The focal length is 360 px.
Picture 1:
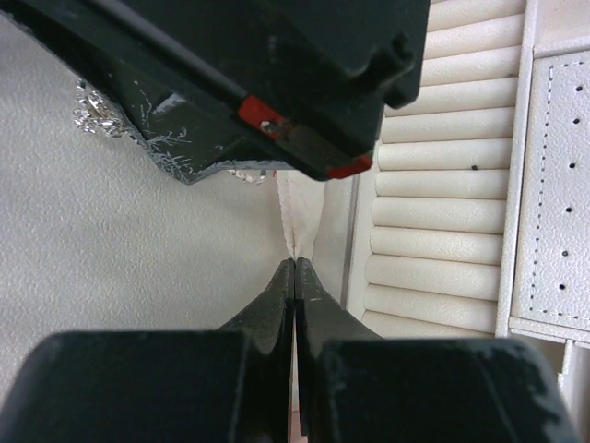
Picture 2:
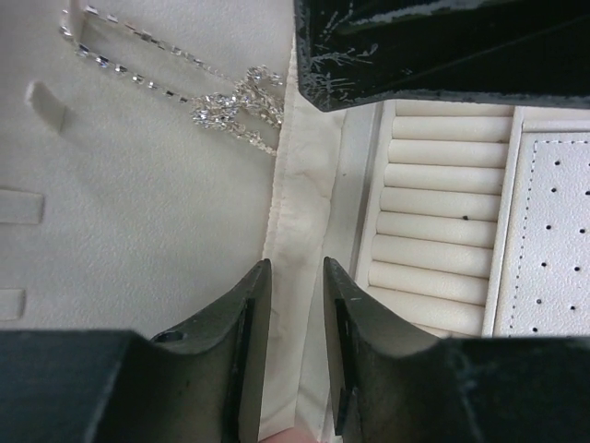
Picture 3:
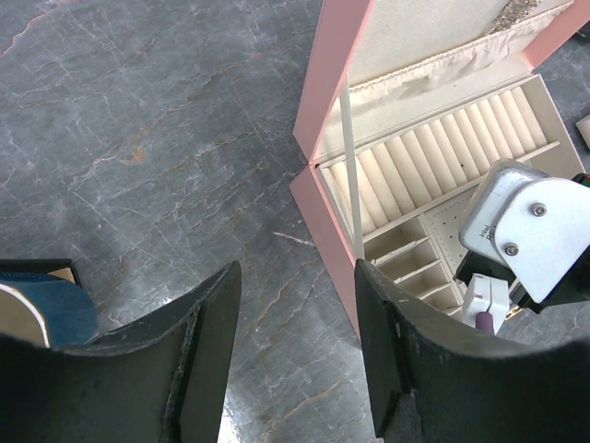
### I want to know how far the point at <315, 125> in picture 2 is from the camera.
About 17.5 cm.

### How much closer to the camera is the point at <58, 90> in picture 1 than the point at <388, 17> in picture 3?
7.8 cm.

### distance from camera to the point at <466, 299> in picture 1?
About 15.1 cm.

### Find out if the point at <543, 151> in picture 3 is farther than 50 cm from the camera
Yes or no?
No.

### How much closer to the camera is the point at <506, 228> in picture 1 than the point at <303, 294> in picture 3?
19.2 cm.

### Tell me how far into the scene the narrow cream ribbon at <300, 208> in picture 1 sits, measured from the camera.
About 15.8 cm.

